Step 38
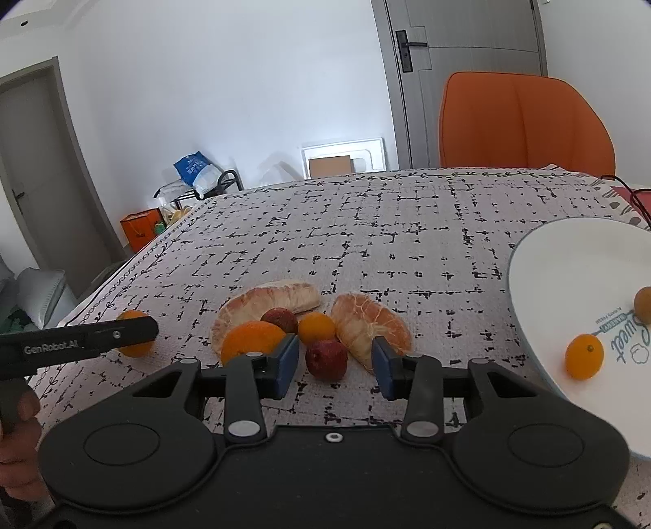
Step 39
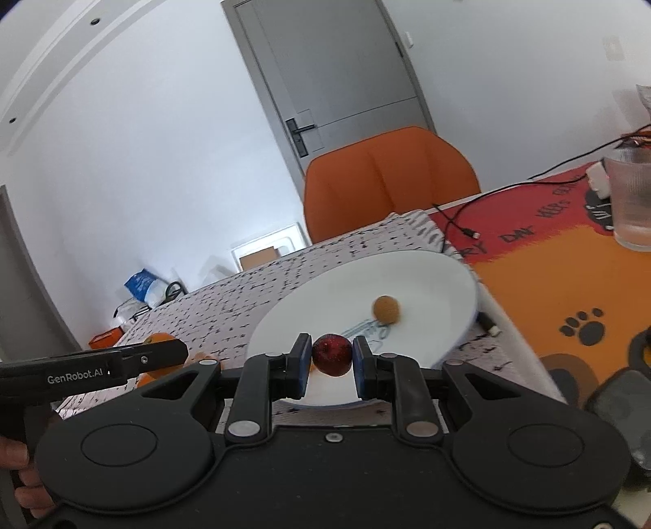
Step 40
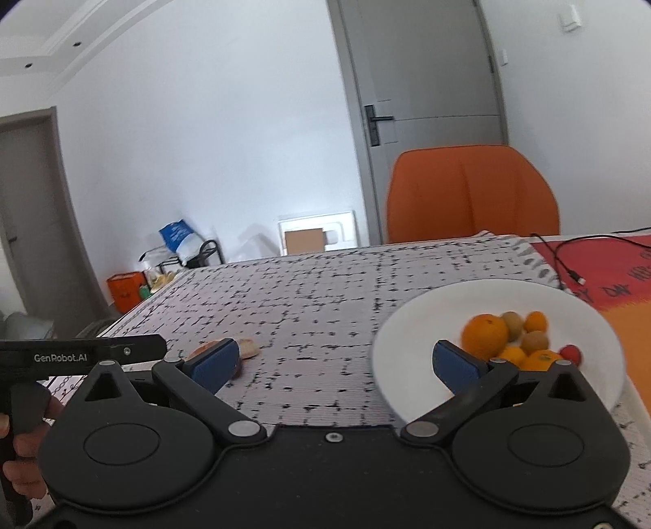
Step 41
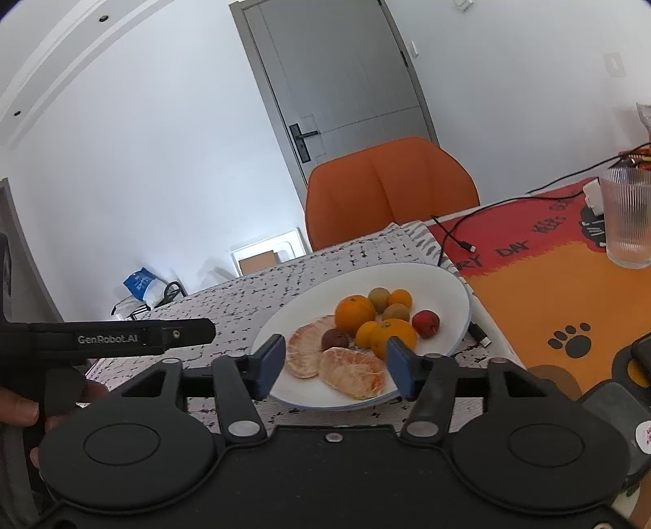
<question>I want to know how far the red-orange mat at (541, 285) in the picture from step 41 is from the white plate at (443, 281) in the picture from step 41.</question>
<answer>roughly 11.9cm</answer>
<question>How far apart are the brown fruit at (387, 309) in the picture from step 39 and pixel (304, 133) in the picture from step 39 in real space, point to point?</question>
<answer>roughly 157.1cm</answer>
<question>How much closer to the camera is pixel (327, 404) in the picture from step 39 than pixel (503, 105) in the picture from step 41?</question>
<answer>65.2cm</answer>
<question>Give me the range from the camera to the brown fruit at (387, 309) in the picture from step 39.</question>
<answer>roughly 26.6cm</answer>
